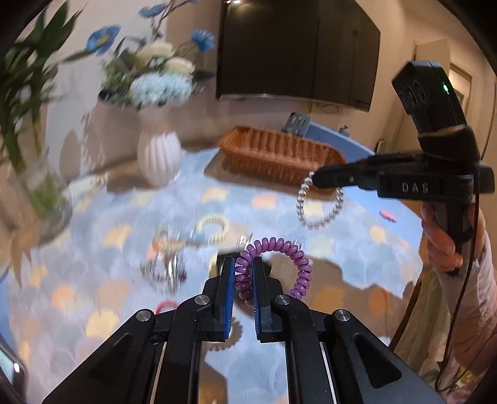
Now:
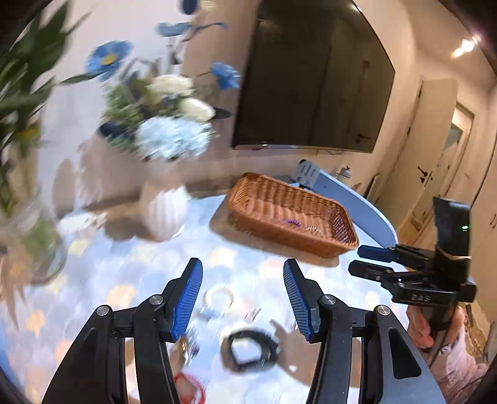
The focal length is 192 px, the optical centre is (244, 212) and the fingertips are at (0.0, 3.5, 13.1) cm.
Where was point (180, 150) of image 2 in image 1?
[166, 96]
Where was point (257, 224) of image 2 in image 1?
[248, 161]
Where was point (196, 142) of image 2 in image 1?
[180, 89]
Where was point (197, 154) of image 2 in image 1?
[182, 99]
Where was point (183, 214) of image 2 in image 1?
[176, 160]
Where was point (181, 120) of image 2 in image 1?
[165, 74]
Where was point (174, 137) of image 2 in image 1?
[160, 86]
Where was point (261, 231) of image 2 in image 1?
[253, 171]
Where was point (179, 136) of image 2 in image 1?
[165, 85]
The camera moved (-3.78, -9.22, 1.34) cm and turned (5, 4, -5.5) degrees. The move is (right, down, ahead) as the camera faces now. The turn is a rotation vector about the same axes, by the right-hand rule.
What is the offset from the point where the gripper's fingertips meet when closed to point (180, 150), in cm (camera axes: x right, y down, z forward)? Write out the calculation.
Match in image 1: (166, 96)
Lens distortion: too large to triangulate
Depth ≈ 24.0 cm
Right of the camera ≈ -8.7 cm
Down from the camera ≈ -8.3 cm
From the fingertips = (right, down, depth) - fingertips = (-8.7, -8.3, 24.0) - (0.0, 3.5, 13.1) = (-8.7, -11.8, 10.9) cm
If I closed now, would that point be between the fingertips? no
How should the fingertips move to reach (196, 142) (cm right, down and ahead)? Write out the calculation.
Match in image 1: (180, 89)
Lens distortion: too large to triangulate
Depth ≈ 25.0 cm
Right of the camera ≈ -6.8 cm
Down from the camera ≈ -9.7 cm
From the fingertips = (right, down, depth) - fingertips = (-6.8, -9.7, 25.0) - (0.0, 3.5, 13.1) = (-6.8, -13.2, 11.9) cm
If I closed now, would that point be between the fingertips? no
